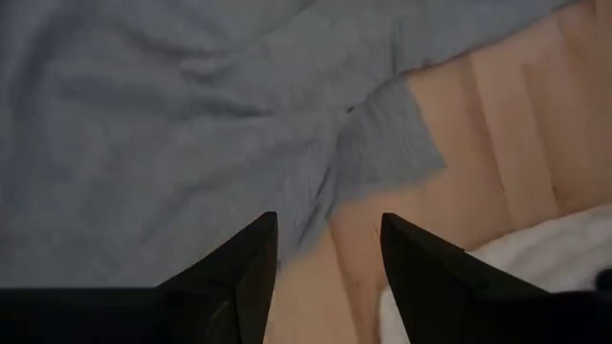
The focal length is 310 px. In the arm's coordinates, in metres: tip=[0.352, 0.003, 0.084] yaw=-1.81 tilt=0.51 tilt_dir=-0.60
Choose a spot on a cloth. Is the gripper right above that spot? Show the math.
Cloth: pixel (556, 253)
Going straight down, the gripper lands at: (297, 221)
Offset right in the image ~ 0.213 m
Offset up in the image ~ -0.027 m
Image right, in the arm's axes = (cos(yaw), sin(yaw)) = (cos(-1.81), sin(-1.81)) = (-0.237, -0.972)
Image up, in the arm's axes = (-sin(yaw), cos(yaw)) = (0.972, -0.237)
Move = offset right * image right + offset up * image up = 0.213 * (-0.237, -0.972) + (-0.027) * (0.972, -0.237) = (-0.077, -0.201) m
Goal = tip + move = (0.352, 0.003) + (-0.077, -0.201) = (0.275, -0.198) m
Length of the move = sqrt((-0.077)**2 + (-0.201)**2) = 0.215 m
Lined up (within 0.02 m)? 0.215 >= 0.02, so no
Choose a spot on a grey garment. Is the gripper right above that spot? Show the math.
Grey garment: pixel (203, 113)
Going straight down, the gripper lands at: (297, 221)
Offset right in the image ~ -0.060 m
Offset up in the image ~ 0.066 m
Image right, in the arm's axes = (cos(yaw), sin(yaw)) = (cos(-1.81), sin(-1.81)) = (-0.237, -0.972)
Image up, in the arm's axes = (-sin(yaw), cos(yaw)) = (0.972, -0.237)
Move = offset right * image right + offset up * image up = -0.060 * (-0.237, -0.972) + 0.066 * (0.972, -0.237) = (0.078, 0.043) m
Goal = tip + move = (0.352, 0.003) + (0.078, 0.043) = (0.430, 0.046) m
Length of the move = sqrt(0.078**2 + 0.043**2) = 0.089 m
Lined up (within 0.02 m)? 0.089 >= 0.02, so no
